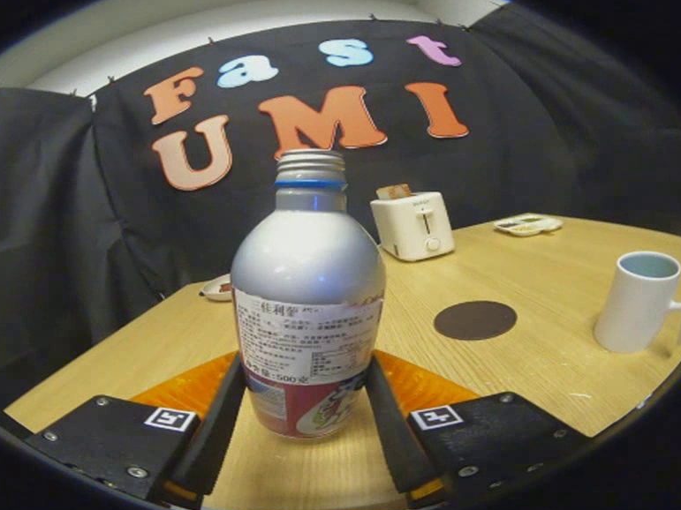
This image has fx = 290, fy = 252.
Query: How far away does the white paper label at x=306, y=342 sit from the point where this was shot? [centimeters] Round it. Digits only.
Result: 10
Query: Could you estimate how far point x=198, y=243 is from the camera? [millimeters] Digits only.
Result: 962
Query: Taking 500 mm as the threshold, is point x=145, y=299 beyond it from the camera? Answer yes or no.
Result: yes
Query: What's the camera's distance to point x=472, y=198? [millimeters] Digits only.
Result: 898
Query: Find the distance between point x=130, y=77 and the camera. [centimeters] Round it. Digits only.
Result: 73
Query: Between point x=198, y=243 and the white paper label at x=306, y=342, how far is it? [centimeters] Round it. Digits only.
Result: 100
